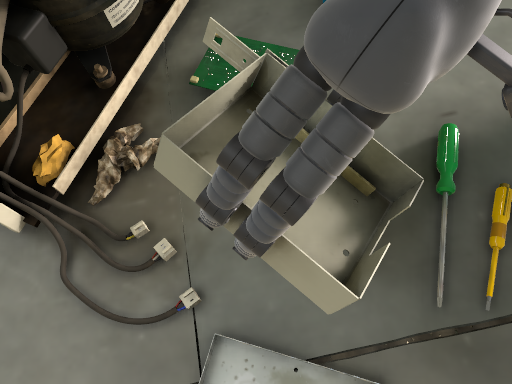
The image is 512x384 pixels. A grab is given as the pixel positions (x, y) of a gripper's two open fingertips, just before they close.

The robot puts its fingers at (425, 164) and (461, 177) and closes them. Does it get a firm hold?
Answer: Yes

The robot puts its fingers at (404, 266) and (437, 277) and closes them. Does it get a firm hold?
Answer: No

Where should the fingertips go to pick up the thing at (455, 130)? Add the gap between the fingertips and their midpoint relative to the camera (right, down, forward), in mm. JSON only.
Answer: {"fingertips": [[429, 209], [456, 213]], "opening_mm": 28, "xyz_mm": [203, 21, 459]}

